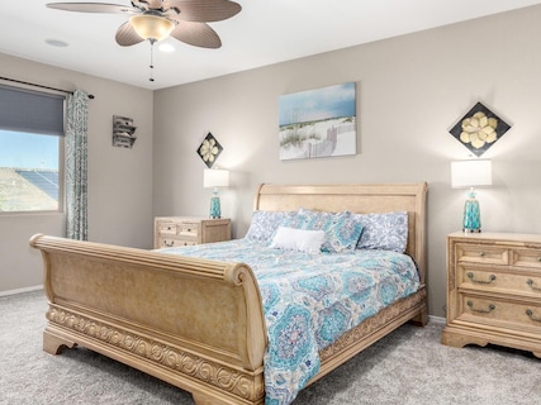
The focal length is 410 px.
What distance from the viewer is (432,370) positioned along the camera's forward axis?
2742 mm

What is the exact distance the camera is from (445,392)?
2.42 metres

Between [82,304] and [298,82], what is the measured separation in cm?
320

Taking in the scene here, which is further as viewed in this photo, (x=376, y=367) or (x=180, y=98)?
(x=180, y=98)

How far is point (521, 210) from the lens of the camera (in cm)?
340

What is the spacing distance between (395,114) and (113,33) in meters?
2.90

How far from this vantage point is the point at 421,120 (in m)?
3.89

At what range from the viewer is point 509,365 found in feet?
9.26

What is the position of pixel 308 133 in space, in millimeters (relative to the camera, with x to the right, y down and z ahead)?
(426, -774, 4594)

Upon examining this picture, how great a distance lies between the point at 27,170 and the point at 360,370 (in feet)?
14.6

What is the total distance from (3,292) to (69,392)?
2.95 m

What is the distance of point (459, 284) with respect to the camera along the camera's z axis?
317 cm

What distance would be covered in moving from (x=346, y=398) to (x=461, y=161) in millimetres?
2108

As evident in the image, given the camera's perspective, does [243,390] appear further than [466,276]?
No

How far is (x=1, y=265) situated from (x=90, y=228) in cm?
110

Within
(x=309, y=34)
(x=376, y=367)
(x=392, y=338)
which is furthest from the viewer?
(x=309, y=34)

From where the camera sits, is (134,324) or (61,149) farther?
(61,149)

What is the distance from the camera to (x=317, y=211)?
425 centimetres

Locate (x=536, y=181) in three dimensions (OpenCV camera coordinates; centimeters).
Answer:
(215, -17, 333)

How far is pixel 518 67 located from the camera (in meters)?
3.39

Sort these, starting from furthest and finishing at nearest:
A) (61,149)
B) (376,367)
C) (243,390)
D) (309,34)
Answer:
1. (61,149)
2. (309,34)
3. (376,367)
4. (243,390)

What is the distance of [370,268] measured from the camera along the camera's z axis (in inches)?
118

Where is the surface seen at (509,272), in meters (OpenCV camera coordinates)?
(1.72, 0.50, 2.97)
